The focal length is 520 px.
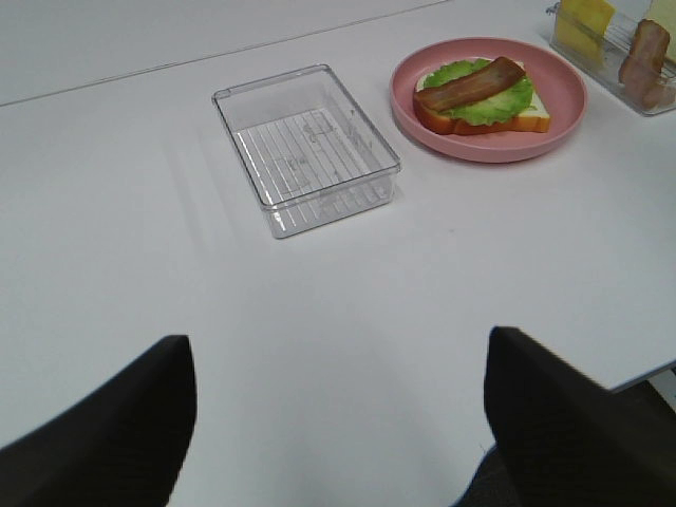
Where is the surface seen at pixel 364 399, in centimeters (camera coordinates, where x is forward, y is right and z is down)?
(37.5, 2.1, 12.2)

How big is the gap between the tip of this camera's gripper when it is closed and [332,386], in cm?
27.4

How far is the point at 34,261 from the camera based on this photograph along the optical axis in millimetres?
470

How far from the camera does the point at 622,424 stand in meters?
0.078

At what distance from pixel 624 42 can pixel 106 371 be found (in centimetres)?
69.6

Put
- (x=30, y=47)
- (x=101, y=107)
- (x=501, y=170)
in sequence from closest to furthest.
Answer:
(x=501, y=170)
(x=101, y=107)
(x=30, y=47)

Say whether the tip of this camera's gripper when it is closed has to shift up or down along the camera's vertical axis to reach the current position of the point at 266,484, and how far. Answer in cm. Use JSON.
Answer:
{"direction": "down", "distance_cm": 13.2}

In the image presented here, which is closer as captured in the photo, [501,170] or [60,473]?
[60,473]

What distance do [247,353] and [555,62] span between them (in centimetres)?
47.1

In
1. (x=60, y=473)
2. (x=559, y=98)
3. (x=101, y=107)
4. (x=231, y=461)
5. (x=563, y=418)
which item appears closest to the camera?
(x=60, y=473)

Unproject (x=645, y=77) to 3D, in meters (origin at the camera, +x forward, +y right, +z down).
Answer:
(0.556, 0.327, -0.161)

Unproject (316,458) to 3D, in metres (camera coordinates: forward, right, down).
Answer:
(0.349, -0.013, 0.152)

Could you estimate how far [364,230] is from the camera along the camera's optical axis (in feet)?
1.583

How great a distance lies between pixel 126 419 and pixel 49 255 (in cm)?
45.1

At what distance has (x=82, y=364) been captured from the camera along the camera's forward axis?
0.401 meters

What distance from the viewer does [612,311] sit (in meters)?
0.418

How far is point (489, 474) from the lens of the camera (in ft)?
1.124

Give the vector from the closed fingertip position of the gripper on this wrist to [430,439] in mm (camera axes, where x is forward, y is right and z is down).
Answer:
(234, 64, 110)

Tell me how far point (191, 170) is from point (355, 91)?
8.68 inches

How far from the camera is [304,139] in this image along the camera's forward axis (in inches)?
22.56

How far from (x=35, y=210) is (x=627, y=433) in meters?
0.553

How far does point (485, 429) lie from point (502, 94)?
355mm

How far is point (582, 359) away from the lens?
15.39 inches

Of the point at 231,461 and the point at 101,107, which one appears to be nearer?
the point at 231,461

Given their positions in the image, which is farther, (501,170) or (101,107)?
(101,107)

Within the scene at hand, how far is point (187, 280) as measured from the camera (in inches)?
17.76

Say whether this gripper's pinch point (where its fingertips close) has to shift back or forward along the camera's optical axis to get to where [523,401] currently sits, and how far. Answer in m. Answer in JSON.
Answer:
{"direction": "back", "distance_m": 0.020}
